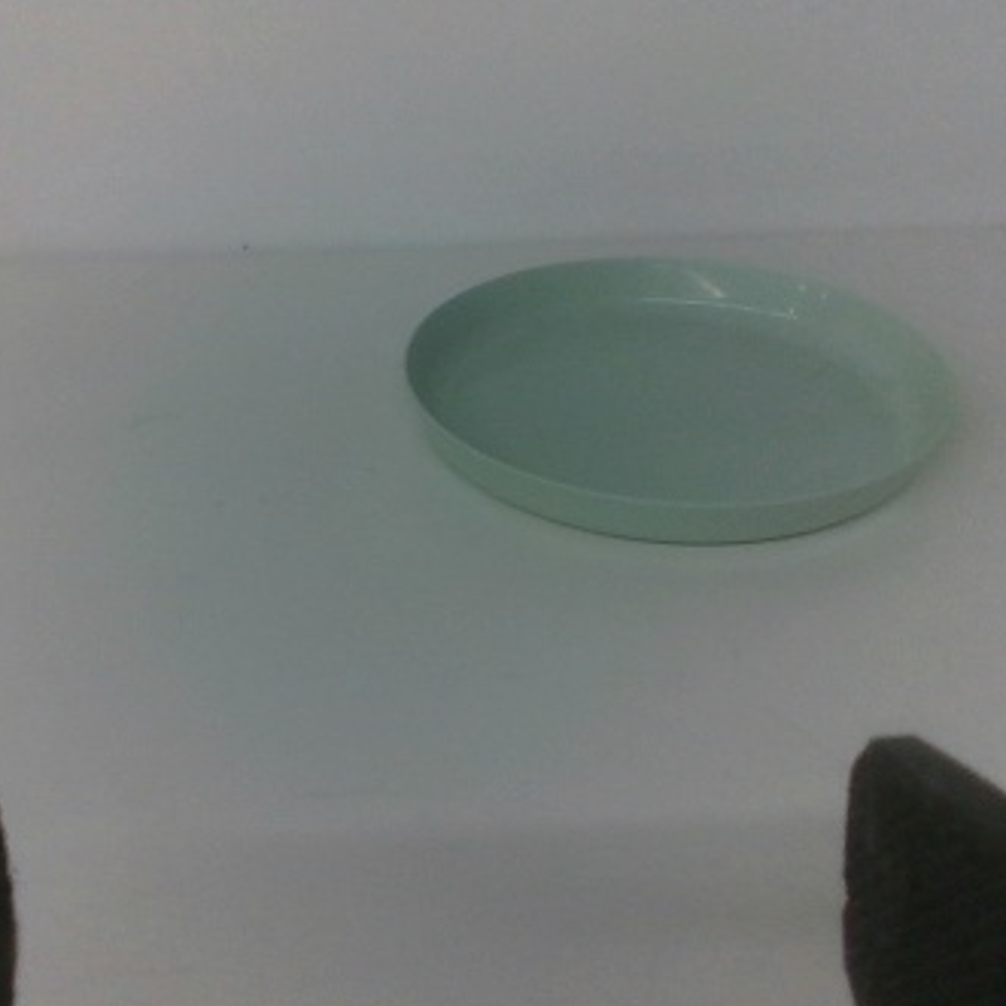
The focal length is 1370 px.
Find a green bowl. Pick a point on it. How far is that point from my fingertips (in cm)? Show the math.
Where the fingertips would meet: pixel (438, 860), depth ≈ 11.9 cm
Green bowl: pixel (676, 399), depth ≈ 50.1 cm
Forward = object depth - fingertip depth = 50.1 - 11.9 = 38.2 cm
Right of the fingertips ≈ 9.9 cm
Down from the fingertips ≈ -6.8 cm
Total distance = √(forward² + right² + down²) = √(38.2² + 9.9² + (-6.8)²) = 40.0 cm
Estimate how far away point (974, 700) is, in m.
0.360
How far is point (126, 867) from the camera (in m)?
0.315
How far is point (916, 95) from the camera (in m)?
0.609
